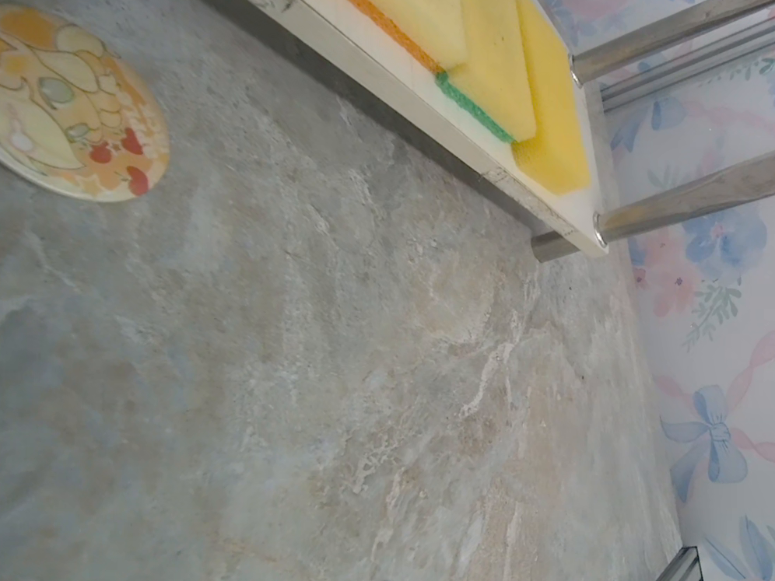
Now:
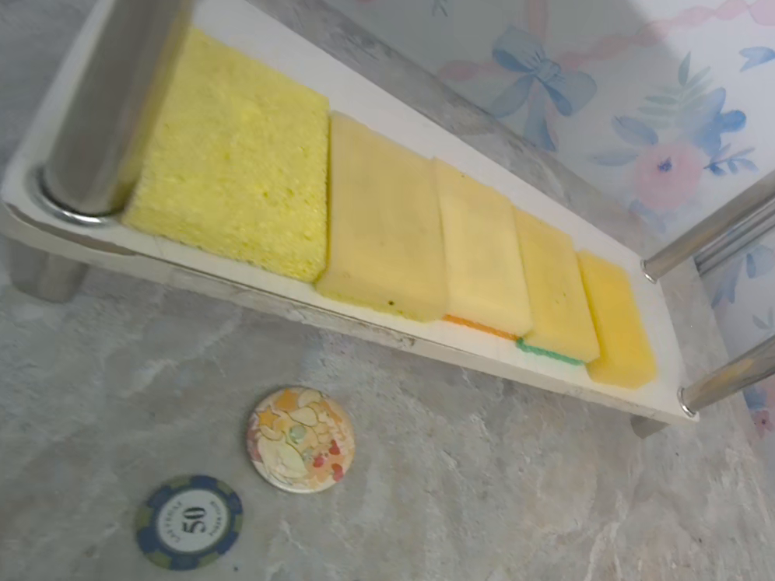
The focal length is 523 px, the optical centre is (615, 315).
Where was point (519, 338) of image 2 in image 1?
[442, 71]
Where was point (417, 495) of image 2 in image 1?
[271, 253]
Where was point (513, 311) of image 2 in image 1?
[444, 23]
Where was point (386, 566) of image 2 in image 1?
[222, 339]
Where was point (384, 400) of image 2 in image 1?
[221, 102]
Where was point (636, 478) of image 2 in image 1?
[532, 302]
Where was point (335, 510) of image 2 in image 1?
[134, 240]
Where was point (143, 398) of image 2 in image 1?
out of view
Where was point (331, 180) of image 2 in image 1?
out of view
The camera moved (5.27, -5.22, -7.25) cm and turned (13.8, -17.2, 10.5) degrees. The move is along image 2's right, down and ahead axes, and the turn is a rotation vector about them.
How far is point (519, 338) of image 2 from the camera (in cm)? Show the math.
Same point in image 1: (442, 71)
Lens distortion: small, but non-square pixels can throw off triangulation
Depth by eye: about 37.2 cm
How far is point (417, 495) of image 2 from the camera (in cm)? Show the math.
Same point in image 1: (271, 253)
Lens distortion: small, but non-square pixels can throw off triangulation
Depth by eye: about 33.6 cm
